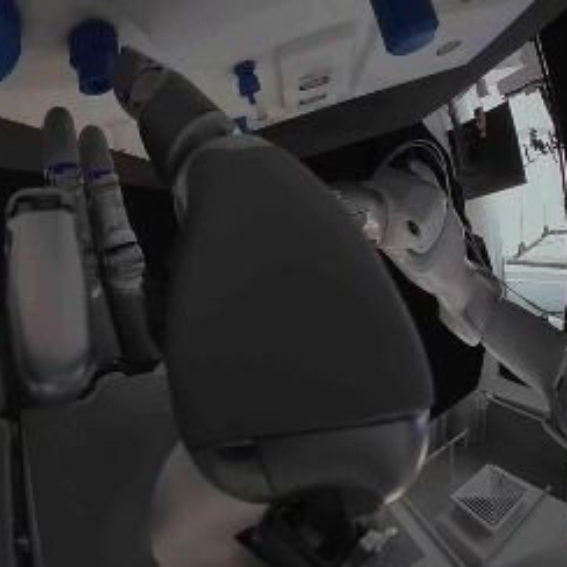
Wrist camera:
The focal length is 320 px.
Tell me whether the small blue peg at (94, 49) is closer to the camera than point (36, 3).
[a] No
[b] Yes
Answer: a
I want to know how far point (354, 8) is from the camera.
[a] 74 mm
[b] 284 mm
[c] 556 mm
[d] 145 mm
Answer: d
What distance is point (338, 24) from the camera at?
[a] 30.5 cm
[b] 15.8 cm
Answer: b
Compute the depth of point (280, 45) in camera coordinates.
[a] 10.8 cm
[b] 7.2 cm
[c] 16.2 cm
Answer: c
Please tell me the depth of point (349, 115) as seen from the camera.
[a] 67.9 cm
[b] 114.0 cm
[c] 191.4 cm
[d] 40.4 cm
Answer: d
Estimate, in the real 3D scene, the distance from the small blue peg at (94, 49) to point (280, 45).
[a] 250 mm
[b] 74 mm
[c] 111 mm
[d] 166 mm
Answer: c
